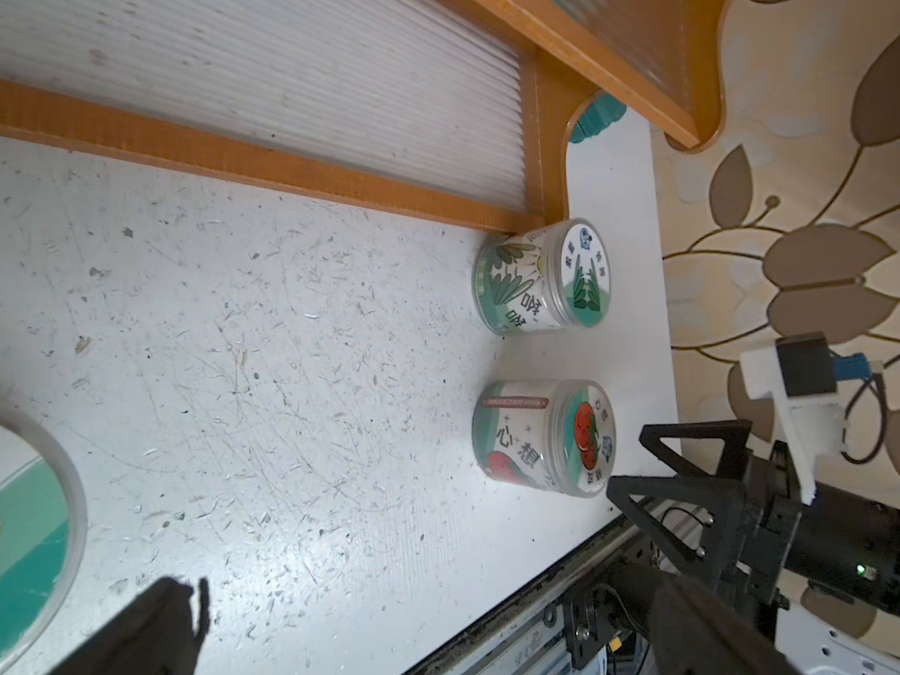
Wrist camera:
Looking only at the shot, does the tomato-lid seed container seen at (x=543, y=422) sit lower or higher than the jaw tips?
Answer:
higher
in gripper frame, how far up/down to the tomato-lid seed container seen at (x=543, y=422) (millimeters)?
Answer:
down: 128
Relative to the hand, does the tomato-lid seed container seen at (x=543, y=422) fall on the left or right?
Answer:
right
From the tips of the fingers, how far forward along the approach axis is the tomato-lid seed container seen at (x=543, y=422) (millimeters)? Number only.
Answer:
224
